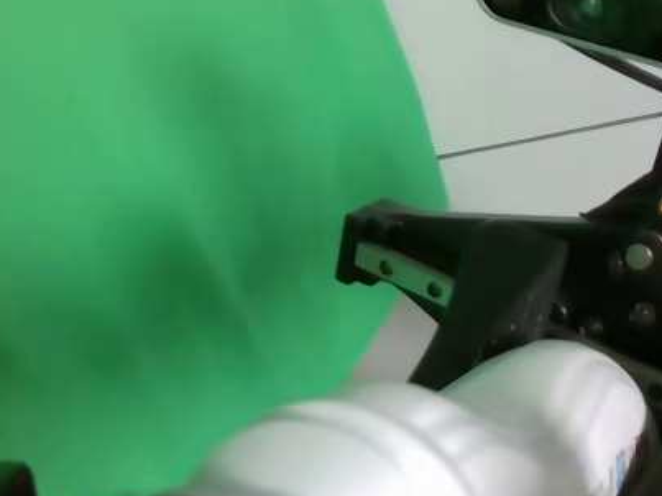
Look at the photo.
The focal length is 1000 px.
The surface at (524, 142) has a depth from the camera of 29.7 in.
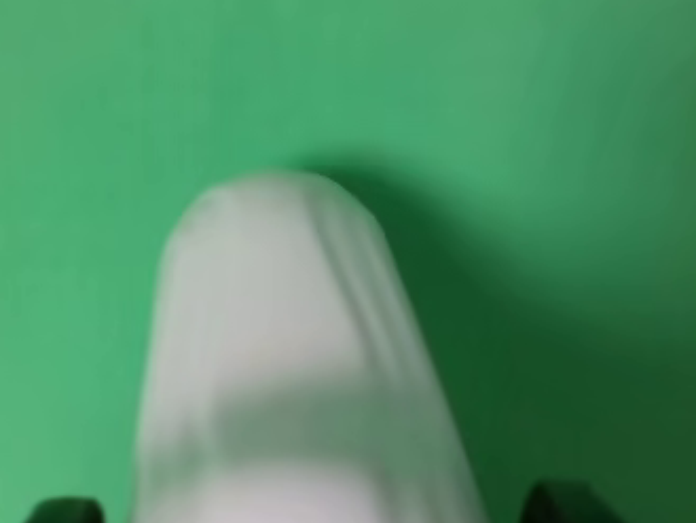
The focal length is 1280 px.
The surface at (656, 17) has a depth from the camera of 9.1 in.
